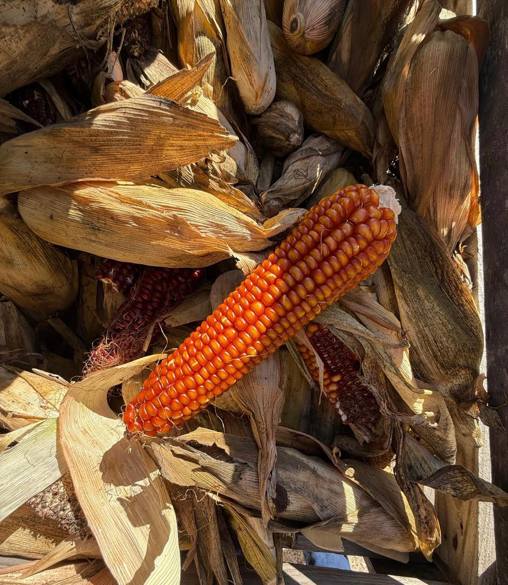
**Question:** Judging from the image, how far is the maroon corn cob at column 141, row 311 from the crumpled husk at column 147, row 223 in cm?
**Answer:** 6.6cm

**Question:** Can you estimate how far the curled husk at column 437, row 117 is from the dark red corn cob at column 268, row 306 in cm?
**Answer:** 17.3cm

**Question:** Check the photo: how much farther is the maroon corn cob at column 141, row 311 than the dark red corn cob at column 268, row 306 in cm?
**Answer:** 4.7cm

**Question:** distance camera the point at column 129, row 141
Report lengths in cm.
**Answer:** 30.3cm

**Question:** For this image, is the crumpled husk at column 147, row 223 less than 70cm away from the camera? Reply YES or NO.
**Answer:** YES

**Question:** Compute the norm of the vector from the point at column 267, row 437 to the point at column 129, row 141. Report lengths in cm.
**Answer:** 20.4cm

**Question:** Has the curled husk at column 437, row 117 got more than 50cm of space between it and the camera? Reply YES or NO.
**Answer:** NO

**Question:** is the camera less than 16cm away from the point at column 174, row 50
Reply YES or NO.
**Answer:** NO

